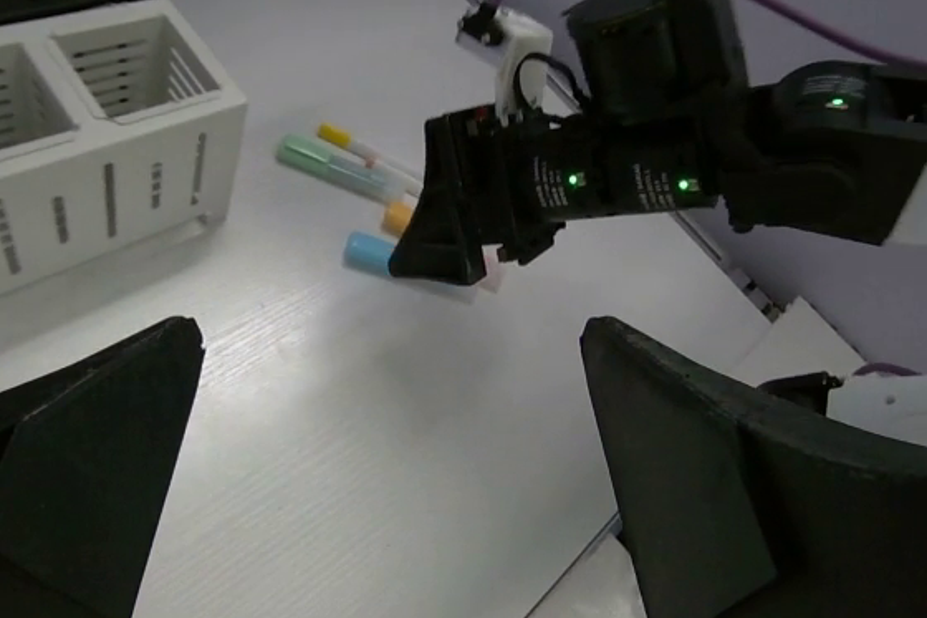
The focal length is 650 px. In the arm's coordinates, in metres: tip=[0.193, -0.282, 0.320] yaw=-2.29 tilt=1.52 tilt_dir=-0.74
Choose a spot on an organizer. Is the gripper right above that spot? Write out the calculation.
Organizer: at (52, 141)
Going straight down, the gripper lands at: (232, 570)
Offset right in the image ≈ -0.140 m
Offset up in the image ≈ 0.182 m
Image right, in the arm's axes = (cos(yaw), sin(yaw)) = (cos(-2.29), sin(-2.29)) = (-0.659, -0.752)
Image up, in the arm's axes = (-sin(yaw), cos(yaw)) = (0.752, -0.659)
Move = offset right × image right + offset up × image up = -0.140 × (-0.659, -0.752) + 0.182 × (0.752, -0.659) = (0.229, -0.015) m
Target = tip + move = (0.193, -0.282) + (0.229, -0.015) = (0.422, -0.297) m
Length of the move = √(0.229² + (-0.015)²) = 0.229 m
Lined up (within 0.02 m)? 0.229 ≥ 0.02, so no
